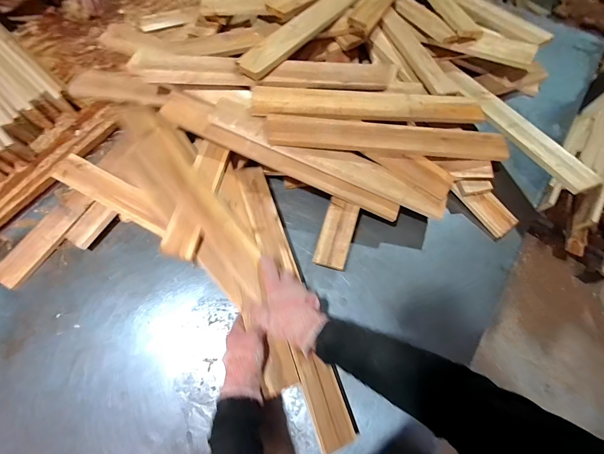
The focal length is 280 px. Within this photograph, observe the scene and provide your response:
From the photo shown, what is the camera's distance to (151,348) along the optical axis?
53.2 centimetres

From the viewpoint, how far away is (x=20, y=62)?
0.682 m

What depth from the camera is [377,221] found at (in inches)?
24.16

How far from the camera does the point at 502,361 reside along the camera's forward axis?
114.6 centimetres

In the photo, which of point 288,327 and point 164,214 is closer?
point 288,327

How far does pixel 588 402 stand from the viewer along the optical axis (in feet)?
3.478

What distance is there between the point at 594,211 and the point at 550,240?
0.479 m

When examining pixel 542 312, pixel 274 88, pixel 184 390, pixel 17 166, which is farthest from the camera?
pixel 542 312

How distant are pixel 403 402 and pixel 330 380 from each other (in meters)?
0.147

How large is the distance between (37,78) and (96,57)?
0.574ft

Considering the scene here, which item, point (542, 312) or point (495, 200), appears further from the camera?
point (542, 312)

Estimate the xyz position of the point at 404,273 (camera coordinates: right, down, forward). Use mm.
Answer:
(212, 95, 584)

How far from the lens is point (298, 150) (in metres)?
0.550

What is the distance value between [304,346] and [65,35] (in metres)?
1.068

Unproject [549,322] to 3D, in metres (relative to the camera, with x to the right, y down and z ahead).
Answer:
(1.089, 0.418, 1.246)

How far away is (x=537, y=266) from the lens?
4.374ft

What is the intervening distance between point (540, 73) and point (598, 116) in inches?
19.40

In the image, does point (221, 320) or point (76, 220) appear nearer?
point (221, 320)

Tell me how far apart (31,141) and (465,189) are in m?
0.997

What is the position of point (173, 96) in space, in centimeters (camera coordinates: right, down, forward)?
(-25.2, -25.7, 55.6)

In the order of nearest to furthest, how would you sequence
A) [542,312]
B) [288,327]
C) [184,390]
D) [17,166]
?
1. [288,327]
2. [184,390]
3. [17,166]
4. [542,312]

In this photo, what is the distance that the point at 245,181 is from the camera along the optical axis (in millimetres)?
593

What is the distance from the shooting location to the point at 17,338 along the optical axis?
0.531 meters
